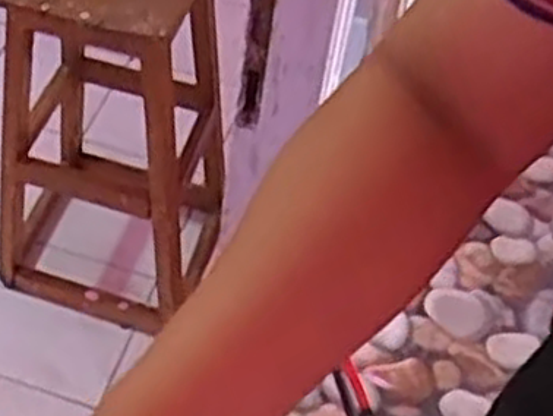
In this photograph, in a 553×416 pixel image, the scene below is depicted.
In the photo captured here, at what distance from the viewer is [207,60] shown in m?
1.681

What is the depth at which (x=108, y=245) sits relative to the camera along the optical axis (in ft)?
6.731

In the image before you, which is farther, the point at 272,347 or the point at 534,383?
the point at 534,383

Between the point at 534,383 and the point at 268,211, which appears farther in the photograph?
the point at 534,383

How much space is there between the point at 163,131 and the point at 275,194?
1.190m

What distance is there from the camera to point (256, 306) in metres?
0.426

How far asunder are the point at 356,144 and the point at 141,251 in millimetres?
1660

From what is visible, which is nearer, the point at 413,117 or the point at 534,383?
the point at 413,117

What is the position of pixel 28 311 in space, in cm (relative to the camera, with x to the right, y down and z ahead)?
(-47.0, 19.6, 188.8)

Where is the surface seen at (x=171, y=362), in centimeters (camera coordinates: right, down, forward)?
(-4.3, 6.3, 41.7)

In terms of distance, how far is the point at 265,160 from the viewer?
44.34 inches

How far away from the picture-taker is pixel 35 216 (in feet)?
6.440

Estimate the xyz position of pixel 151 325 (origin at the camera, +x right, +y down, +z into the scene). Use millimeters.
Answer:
(-233, 218, 1869)

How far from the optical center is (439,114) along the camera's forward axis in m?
0.453

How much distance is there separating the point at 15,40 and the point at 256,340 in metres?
1.189

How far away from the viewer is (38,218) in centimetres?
196.5

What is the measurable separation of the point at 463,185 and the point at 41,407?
1.479 metres

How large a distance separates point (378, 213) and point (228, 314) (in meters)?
0.079

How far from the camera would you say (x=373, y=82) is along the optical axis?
0.458 metres

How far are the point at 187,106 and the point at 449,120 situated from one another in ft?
4.442

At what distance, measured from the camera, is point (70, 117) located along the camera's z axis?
6.237 feet
